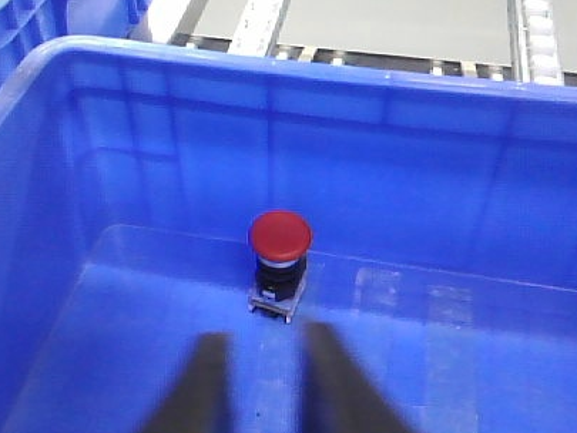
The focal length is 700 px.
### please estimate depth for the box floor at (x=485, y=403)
0.442 m

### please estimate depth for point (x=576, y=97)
0.390 m

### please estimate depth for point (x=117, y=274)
0.501 m

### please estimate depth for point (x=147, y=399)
0.440 m

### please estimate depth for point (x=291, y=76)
0.406 m

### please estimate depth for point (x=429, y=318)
0.480 m

